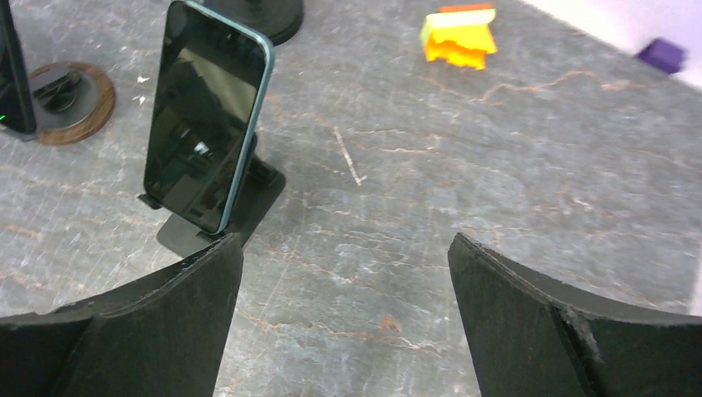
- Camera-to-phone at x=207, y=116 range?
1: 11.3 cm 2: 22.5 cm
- 2
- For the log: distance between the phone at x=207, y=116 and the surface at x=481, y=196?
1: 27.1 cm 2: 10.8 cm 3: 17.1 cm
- 1
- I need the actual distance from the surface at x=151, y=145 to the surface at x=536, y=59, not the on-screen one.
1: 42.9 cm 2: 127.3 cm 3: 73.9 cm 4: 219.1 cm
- 1
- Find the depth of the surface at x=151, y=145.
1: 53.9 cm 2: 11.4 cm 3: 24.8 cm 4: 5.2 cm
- 3
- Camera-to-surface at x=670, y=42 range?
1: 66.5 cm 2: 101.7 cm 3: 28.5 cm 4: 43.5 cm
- 4
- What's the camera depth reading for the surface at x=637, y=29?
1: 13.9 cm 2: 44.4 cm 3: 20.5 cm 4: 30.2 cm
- 2
